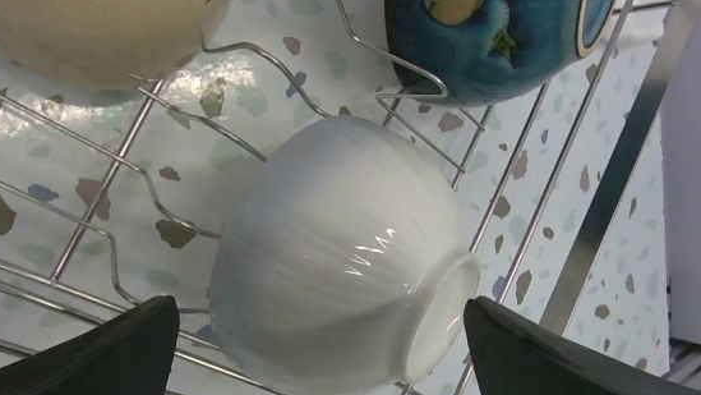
If the robot picked up the dark blue bowl at x=488, y=12, it would carry it to the white bowl at x=346, y=274 by moving it to the left in the frame.
To bring the dish rack at x=40, y=288 to the horizontal middle of the image, push it to the right.
Toward the dark blue bowl at x=488, y=12, the dish rack at x=40, y=288 must move in the image in this vertical direction: up.
Sliding the dark blue bowl at x=488, y=12 over to the white bowl at x=346, y=274 would move it in the image in this vertical direction: down.
